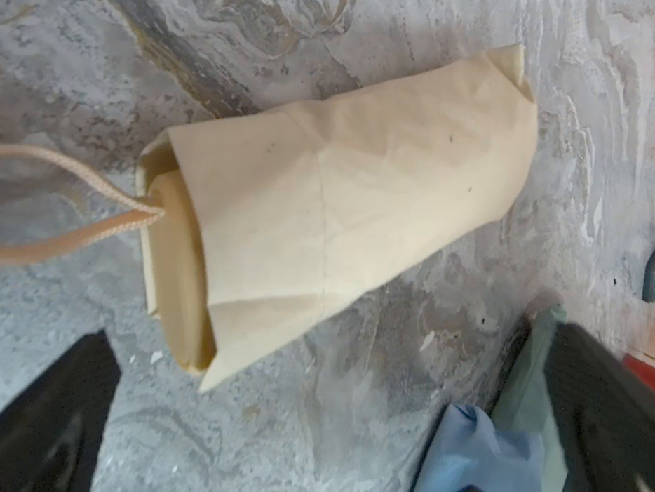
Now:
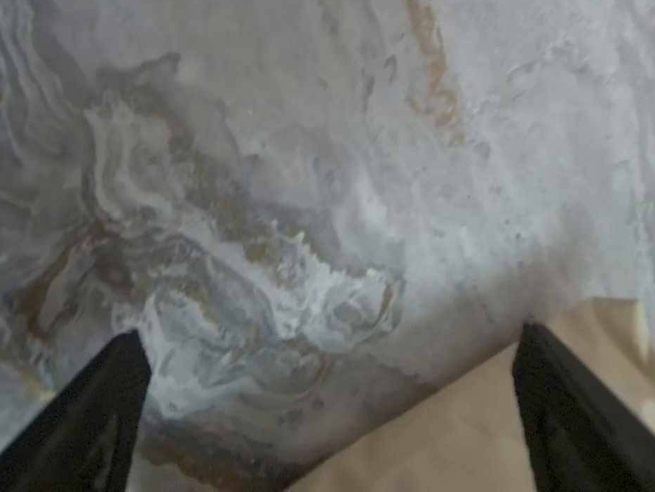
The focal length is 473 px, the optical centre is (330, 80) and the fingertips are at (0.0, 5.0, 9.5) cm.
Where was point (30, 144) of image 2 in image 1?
out of view
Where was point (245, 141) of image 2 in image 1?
out of view
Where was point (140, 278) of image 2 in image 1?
out of view
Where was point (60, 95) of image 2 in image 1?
out of view
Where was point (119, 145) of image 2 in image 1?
out of view
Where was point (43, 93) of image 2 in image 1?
out of view
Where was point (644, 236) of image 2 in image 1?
[521, 39]
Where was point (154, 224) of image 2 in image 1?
out of view
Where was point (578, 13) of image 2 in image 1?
out of view
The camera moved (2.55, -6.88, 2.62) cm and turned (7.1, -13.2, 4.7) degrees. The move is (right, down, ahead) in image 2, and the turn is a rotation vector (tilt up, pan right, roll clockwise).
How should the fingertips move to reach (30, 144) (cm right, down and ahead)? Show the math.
Match in image 1: out of view, so can't triangulate
Depth by eye ≈ 9.8 cm
Right of the camera = (x - centre x) · depth / focal length = (30 - 330) · 9.8 / 473 = -6.2 cm
Down from the camera = (y - centre y) · depth / focal length = (144 - 80) · 9.8 / 473 = 1.3 cm
From the fingertips = (right, down, depth) - fingertips = (-6.2, 1.3, 9.8) - (0.0, 5.0, 9.5) = (-6.2, -3.7, 0.3) cm
Between the fingers? no
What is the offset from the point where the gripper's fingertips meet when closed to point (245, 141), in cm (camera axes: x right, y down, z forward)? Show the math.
Match in image 1: out of view, so can't triangulate
Depth by eye ≈ 12.1 cm
Right of the camera = (x - centre x) · depth / focal length = (245 - 330) · 12.1 / 473 = -2.2 cm
Down from the camera = (y - centre y) · depth / focal length = (141 - 80) · 12.1 / 473 = 1.6 cm
From the fingertips = (right, down, depth) - fingertips = (-2.2, 1.6, 12.1) - (0.0, 5.0, 9.5) = (-2.2, -3.4, 2.6) cm
Between the fingers? no
